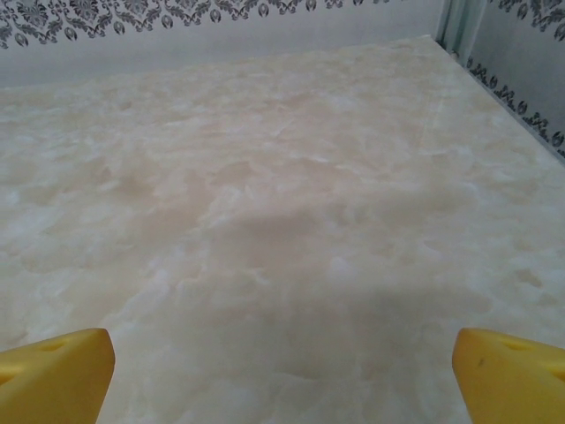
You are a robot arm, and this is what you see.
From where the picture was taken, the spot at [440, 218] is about 239 mm away.
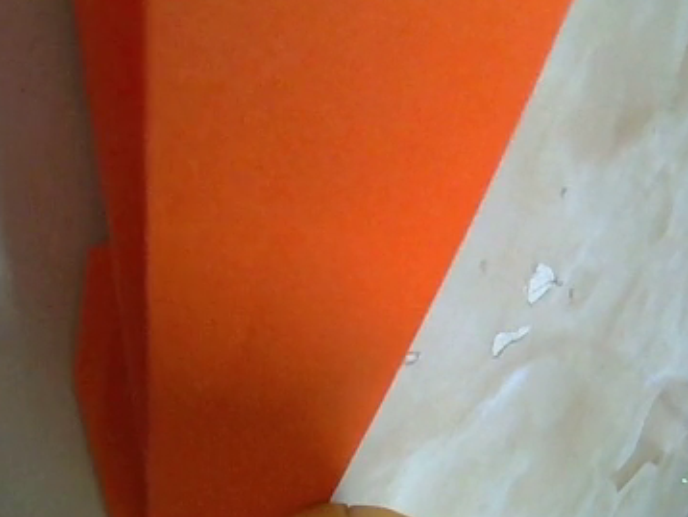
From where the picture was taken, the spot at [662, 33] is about 122 mm away.
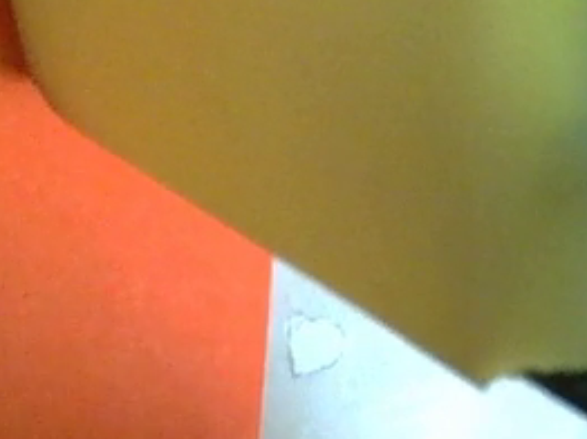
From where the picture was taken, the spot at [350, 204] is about 37 mm away.
